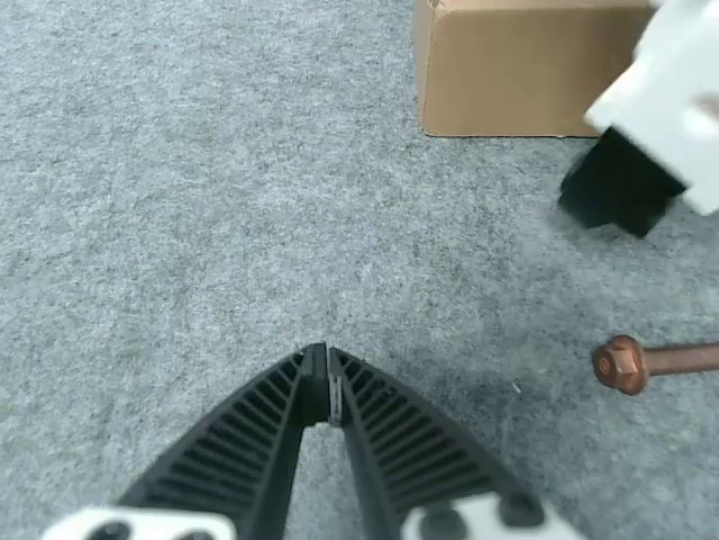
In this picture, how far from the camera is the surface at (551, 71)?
About 22.1 cm.
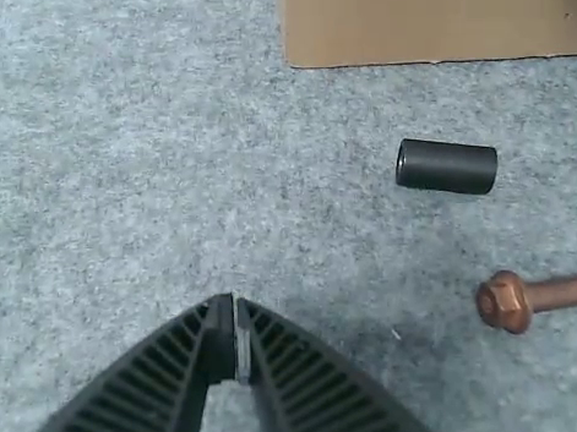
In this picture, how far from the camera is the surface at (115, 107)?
About 24.3 cm.
